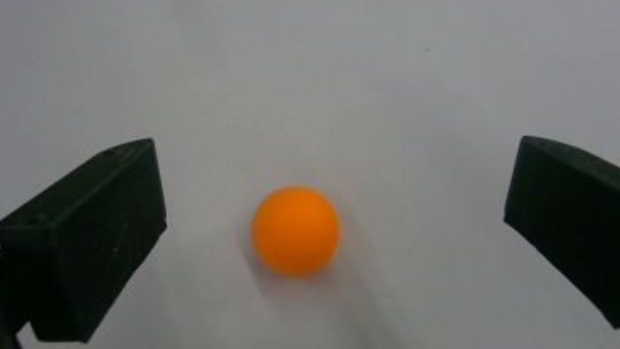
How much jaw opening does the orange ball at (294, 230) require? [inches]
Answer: Just about 1.5 in.
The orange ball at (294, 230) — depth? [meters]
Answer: The orange ball at (294, 230) sits about 0.149 m away.
